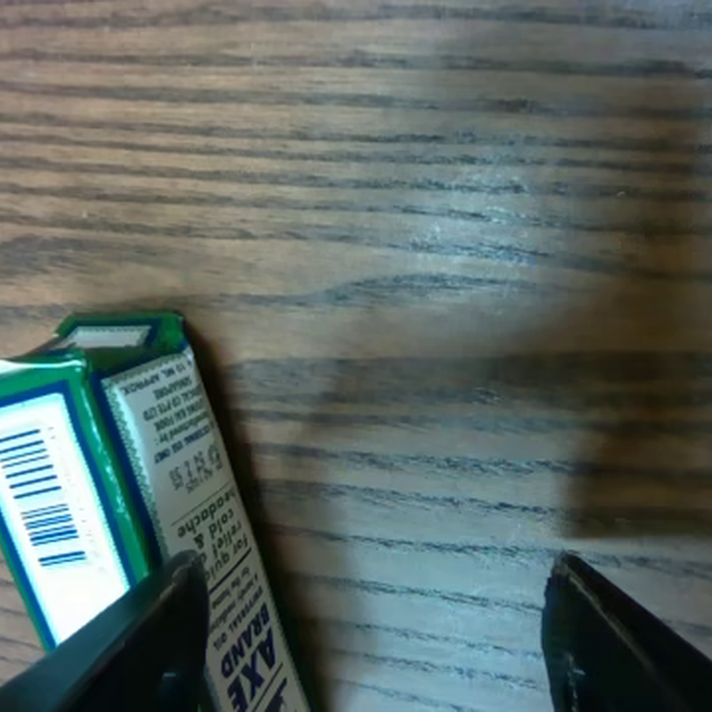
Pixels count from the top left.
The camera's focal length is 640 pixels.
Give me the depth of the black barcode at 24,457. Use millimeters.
around 97 mm

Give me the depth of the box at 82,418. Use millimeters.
around 93 mm

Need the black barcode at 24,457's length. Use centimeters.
around 2.2 cm

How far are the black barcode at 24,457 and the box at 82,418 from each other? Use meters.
around 0.013 m

